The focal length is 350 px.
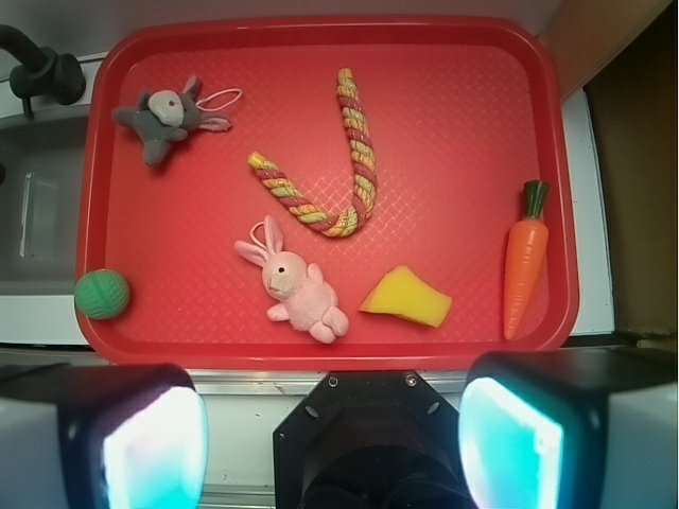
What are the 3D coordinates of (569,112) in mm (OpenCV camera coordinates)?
(226, -135, 302)

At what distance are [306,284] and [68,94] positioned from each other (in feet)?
0.980

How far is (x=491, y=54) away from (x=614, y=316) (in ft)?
0.847

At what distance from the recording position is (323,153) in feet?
0.991

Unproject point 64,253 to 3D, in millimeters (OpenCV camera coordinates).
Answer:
(-251, -6, 326)

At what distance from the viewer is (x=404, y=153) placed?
0.300 meters

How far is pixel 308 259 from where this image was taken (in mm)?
292

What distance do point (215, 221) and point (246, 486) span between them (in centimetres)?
22.4

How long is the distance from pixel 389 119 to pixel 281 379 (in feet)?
0.788

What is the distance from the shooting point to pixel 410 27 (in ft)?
0.991

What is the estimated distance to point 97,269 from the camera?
293mm

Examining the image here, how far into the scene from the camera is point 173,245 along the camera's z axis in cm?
29.9

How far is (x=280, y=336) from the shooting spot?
0.287 metres

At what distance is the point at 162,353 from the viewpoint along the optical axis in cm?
28.5

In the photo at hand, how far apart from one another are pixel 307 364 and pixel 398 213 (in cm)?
14.4

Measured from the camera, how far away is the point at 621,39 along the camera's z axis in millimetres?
218

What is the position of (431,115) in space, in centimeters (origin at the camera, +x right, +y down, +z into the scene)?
(9.5, -12.7, 30.2)

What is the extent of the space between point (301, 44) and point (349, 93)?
74 millimetres
